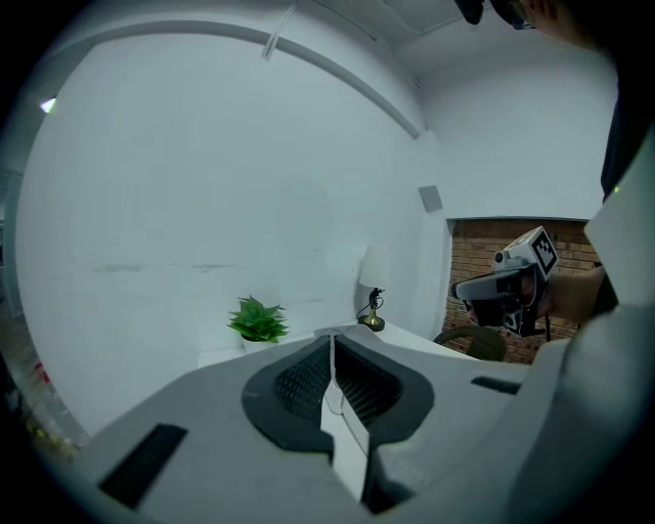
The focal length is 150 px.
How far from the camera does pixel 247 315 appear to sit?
39.3 centimetres

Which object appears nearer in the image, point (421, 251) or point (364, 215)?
point (364, 215)

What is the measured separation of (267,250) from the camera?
0.502 metres

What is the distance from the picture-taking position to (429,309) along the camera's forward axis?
44.15 inches

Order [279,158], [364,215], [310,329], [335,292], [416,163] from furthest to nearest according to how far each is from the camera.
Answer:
1. [416,163]
2. [364,215]
3. [335,292]
4. [310,329]
5. [279,158]

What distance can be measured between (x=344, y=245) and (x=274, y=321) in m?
0.432

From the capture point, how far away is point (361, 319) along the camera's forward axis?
0.705 m

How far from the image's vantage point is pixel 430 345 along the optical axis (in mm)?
512

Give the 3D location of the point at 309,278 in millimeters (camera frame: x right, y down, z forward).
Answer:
(-73, 72, 602)

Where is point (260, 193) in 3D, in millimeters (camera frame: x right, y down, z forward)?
(-225, -222, 466)

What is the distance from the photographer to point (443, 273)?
1089 millimetres

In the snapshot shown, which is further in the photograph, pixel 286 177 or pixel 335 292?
pixel 335 292

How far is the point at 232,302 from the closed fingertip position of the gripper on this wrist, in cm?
47.0

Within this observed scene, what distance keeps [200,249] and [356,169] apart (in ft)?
2.398

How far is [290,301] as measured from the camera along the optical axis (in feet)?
1.848

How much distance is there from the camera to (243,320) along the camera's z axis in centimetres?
37.7

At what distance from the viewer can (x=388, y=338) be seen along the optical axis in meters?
0.591

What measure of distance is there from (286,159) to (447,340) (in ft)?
4.775

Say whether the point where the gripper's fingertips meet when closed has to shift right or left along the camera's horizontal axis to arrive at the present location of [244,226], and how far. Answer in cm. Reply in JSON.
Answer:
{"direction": "left", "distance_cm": 27.5}

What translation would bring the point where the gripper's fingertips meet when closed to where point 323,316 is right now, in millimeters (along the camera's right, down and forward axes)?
(-27, 194, 547)

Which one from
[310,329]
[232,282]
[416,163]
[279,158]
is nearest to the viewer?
[232,282]

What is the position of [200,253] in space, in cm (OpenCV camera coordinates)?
(-38.1, -2.2, 38.3)

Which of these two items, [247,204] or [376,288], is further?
[376,288]

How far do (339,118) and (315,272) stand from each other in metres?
0.759

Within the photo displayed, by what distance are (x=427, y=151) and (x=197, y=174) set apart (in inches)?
60.13

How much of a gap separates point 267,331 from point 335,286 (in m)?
0.357

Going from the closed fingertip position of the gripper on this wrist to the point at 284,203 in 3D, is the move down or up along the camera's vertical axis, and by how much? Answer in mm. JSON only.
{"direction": "up", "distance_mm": 257}
